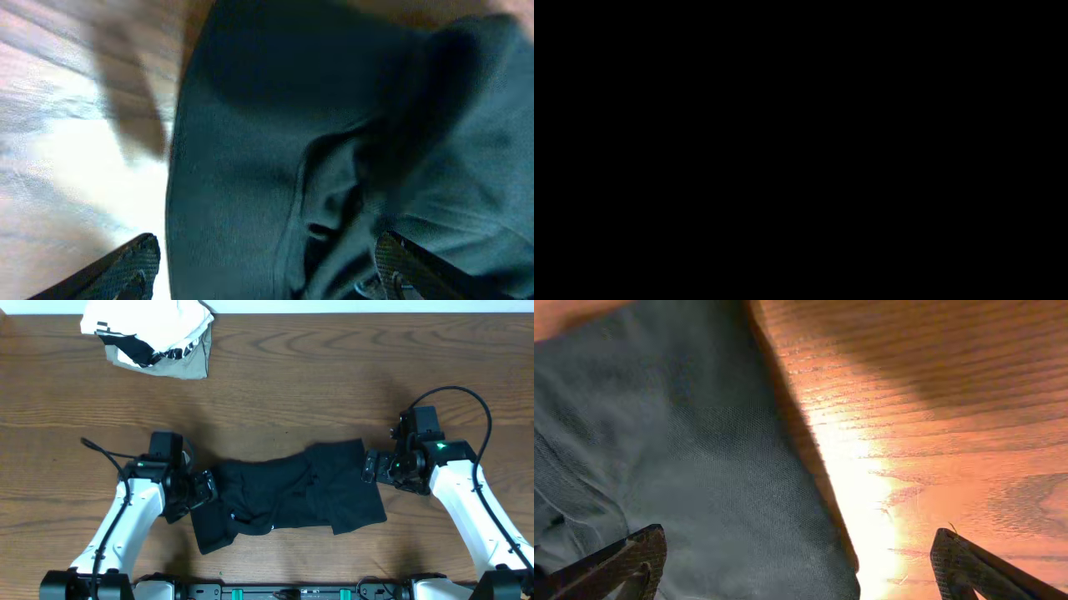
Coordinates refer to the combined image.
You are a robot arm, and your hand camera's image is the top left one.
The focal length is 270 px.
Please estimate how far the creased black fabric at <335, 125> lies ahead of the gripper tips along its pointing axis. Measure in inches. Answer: 1.9 in
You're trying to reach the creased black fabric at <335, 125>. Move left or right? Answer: right
